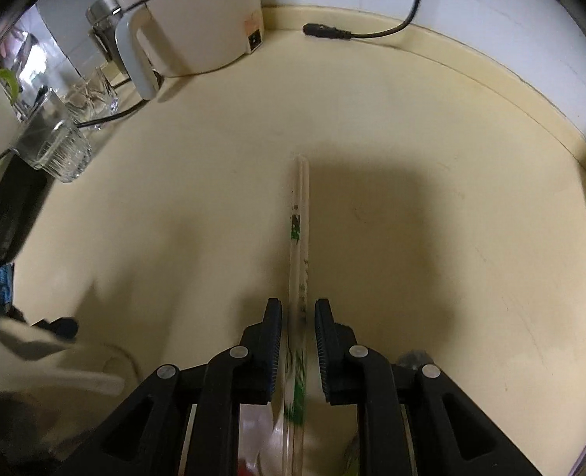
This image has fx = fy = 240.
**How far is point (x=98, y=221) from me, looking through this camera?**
6.4 in

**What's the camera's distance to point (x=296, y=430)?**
3.8 in

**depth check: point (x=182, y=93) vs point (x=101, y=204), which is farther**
Point (x=182, y=93)

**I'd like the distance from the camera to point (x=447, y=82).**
7.4 in

